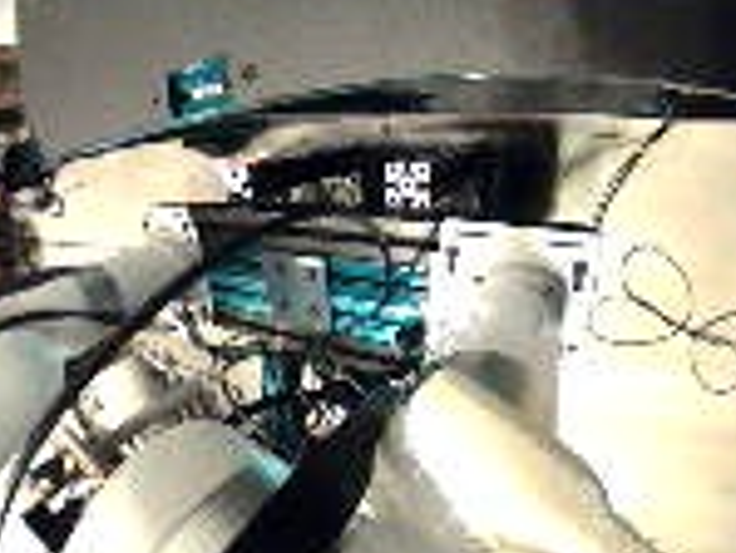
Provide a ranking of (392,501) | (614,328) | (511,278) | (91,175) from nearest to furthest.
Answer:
(392,501), (511,278), (614,328), (91,175)

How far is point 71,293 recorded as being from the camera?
353mm

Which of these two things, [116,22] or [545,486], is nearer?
[545,486]

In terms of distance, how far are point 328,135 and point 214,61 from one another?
877 mm

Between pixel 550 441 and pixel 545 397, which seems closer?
pixel 550 441

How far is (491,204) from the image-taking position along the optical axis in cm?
67.5

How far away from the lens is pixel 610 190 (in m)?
0.84

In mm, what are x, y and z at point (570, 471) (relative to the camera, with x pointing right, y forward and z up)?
(87, 136, -81)

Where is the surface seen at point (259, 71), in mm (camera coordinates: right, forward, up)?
(-84, 268, 164)

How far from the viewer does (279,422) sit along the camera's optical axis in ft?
2.08

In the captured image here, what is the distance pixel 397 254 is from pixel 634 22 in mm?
265

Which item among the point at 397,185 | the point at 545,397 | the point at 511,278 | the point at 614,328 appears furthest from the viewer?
the point at 614,328

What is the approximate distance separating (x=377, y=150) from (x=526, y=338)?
1.968 ft

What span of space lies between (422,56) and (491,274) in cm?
17.9

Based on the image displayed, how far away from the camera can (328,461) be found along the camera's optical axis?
142 millimetres

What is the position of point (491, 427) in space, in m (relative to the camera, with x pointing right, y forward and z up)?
(0.054, 0.151, -0.064)

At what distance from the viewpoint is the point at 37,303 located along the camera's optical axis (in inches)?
12.39

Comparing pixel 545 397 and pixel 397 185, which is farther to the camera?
pixel 397 185

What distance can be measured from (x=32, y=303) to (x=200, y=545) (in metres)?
0.39

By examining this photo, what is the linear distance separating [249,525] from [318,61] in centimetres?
27.4

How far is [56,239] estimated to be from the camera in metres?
2.54

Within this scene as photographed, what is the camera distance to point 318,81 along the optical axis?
0.25 m

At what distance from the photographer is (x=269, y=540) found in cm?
10.3
